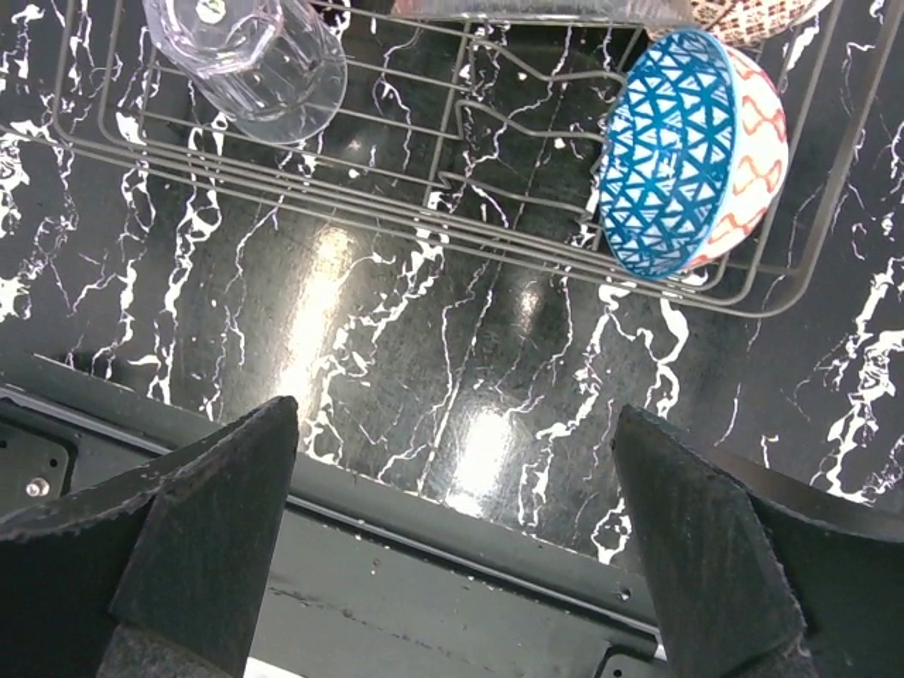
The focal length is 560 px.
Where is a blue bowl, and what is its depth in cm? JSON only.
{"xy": [667, 165], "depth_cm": 30.4}
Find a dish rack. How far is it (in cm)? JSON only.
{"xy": [441, 182], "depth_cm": 36.5}
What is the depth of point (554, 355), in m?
0.372
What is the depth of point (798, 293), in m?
0.353
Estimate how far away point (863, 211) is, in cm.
34.7
